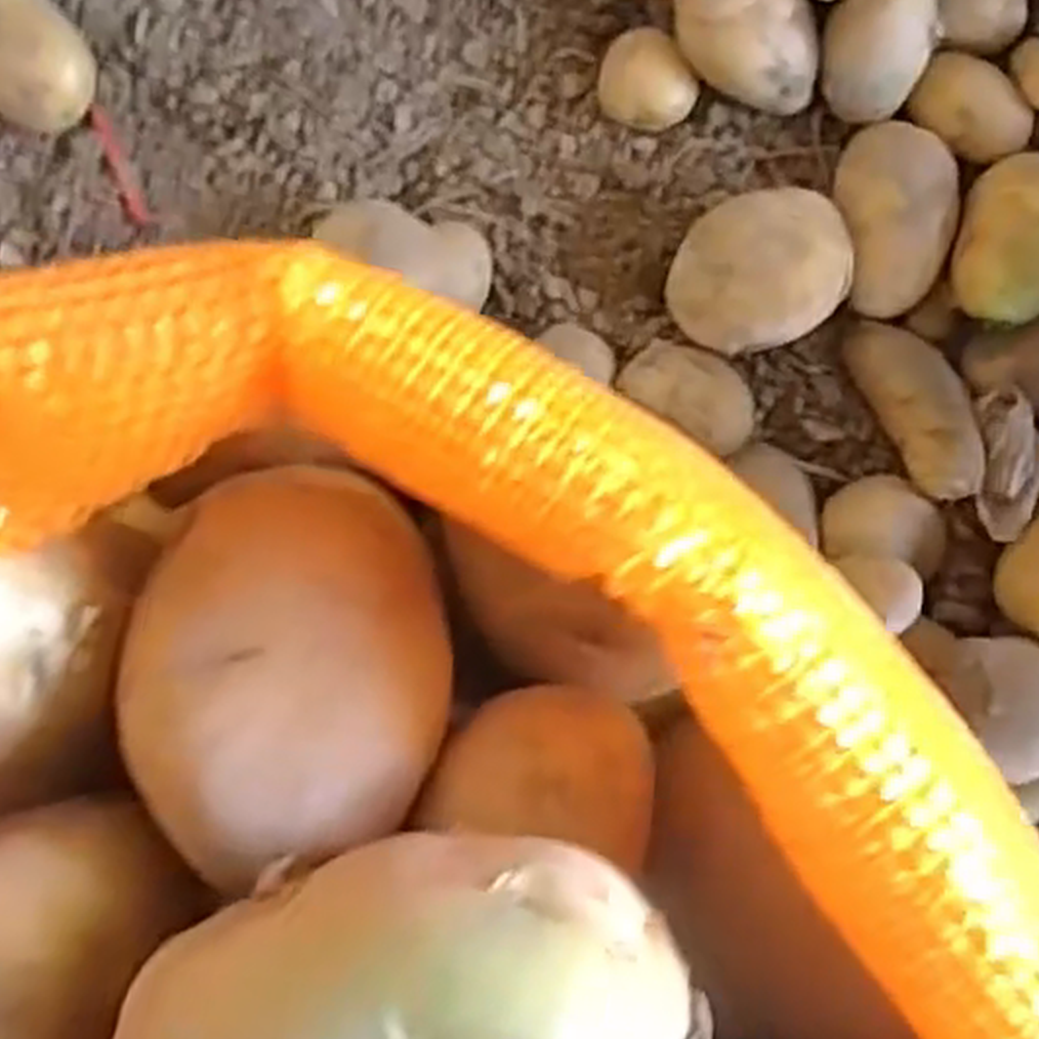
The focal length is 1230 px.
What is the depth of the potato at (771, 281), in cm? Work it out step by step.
Edges: (666, 276), (852, 276)
Real span ≈ 7.2 cm
Apparent span = 852 − 666 = 186 px
Depth = focal length × real span / apparent span = 1230 × 7.2 / 186 = 47.6 cm
